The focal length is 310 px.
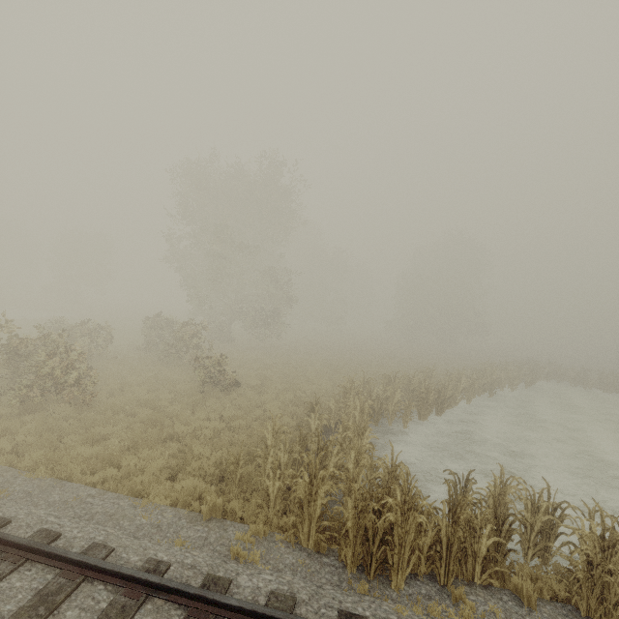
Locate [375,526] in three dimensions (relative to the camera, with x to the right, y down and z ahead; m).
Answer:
(1.10, 3.62, 5.16)

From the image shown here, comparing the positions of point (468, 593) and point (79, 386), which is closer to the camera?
point (468, 593)

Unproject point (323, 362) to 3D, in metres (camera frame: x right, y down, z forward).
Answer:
(1.11, 4.17, 24.48)

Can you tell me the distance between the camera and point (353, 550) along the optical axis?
545 cm

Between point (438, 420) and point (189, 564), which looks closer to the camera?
point (189, 564)

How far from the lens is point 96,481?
7.47m

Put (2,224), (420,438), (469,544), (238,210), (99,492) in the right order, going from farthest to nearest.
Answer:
1. (2,224)
2. (238,210)
3. (420,438)
4. (99,492)
5. (469,544)

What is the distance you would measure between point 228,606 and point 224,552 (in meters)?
1.36

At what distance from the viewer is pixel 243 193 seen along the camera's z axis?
2750 centimetres

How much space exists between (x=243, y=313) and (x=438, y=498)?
925 inches

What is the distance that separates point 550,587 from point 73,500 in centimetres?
935

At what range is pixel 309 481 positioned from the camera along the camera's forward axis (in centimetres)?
623

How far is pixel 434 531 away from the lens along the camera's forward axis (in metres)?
5.64

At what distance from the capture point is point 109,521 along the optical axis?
594cm

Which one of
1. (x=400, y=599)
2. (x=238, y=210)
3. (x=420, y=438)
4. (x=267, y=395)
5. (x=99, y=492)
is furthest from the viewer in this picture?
(x=238, y=210)

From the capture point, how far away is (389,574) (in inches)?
212

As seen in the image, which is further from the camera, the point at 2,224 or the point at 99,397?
the point at 2,224

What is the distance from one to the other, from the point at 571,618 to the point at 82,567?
25.5 feet

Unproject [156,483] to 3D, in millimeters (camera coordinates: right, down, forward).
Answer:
(-3850, 4360, 7773)

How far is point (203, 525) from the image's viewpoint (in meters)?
6.12
